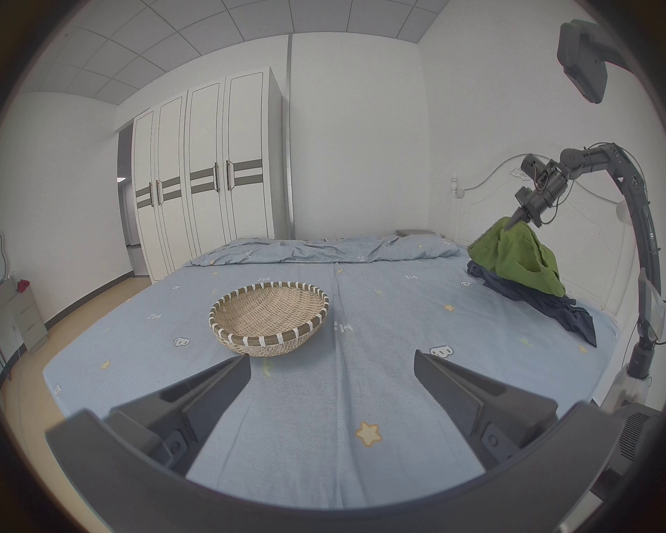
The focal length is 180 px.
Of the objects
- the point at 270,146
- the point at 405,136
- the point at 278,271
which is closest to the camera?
the point at 278,271

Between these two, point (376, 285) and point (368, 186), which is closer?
point (376, 285)

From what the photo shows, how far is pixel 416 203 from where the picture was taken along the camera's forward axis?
73.75 inches

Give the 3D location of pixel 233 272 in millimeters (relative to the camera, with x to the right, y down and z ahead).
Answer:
(-481, 29, 796)

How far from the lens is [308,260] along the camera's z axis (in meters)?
0.921

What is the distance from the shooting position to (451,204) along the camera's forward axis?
142.2cm

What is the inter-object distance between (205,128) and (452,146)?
2.149 metres

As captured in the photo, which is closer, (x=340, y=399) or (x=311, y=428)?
(x=311, y=428)

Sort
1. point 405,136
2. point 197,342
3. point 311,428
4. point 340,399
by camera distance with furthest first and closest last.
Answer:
point 405,136 → point 197,342 → point 340,399 → point 311,428

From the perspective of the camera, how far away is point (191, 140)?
3.550ft

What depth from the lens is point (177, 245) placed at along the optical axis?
4.521ft

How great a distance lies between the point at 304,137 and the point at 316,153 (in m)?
0.218

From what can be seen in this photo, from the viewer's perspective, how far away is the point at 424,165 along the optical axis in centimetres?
173.1

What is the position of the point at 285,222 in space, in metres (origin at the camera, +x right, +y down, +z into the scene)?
(-0.492, -0.459, 1.797)

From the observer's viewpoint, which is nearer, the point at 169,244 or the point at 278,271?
the point at 278,271

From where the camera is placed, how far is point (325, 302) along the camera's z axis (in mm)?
388

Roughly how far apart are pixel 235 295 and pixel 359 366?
0.363 metres

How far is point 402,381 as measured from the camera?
10.56 inches

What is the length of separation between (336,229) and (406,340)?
1674 millimetres

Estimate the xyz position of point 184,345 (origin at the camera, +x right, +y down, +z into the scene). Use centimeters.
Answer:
(-35.6, 18.8, 33.2)

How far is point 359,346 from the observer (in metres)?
0.359

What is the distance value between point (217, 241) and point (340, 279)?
128.4 centimetres

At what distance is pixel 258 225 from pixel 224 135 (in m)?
0.823
